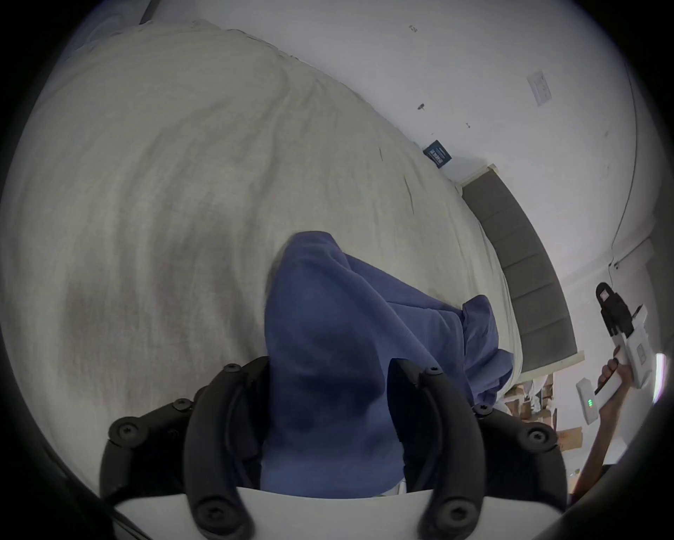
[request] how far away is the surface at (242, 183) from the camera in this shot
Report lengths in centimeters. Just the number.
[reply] 13.0
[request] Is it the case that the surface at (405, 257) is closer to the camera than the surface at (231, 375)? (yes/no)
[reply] No
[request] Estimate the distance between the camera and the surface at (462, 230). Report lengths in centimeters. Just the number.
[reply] 55.6
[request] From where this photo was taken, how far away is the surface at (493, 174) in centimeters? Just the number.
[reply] 89.9
